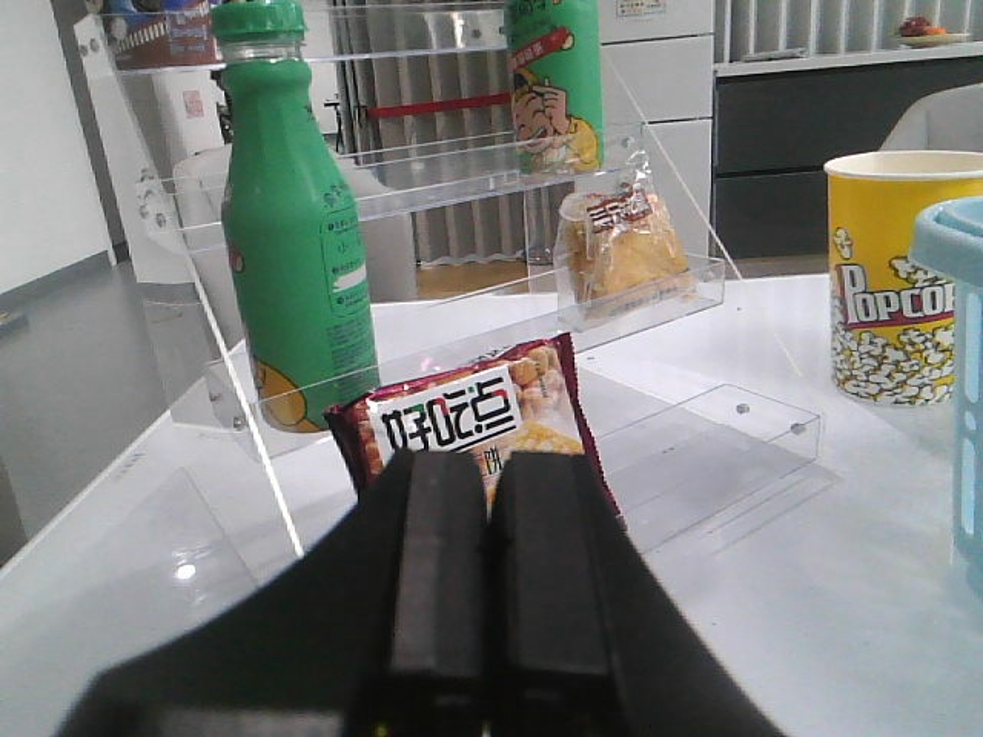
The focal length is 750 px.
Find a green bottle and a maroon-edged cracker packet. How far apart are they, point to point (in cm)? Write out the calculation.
Green bottle: pixel (297, 231), depth ≈ 35.9 cm
Maroon-edged cracker packet: pixel (473, 423), depth ≈ 37.9 cm
Offset across the image ≈ 12.6 cm
Depth offset = 37.9 - 35.9 = 2.0 cm
Total distance = √(offset across the image² + depth offset²) = √(12.6² + 2.0²) = 12.8 cm
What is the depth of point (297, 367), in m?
0.381
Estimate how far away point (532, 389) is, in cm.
40.0
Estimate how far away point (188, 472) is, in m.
0.583
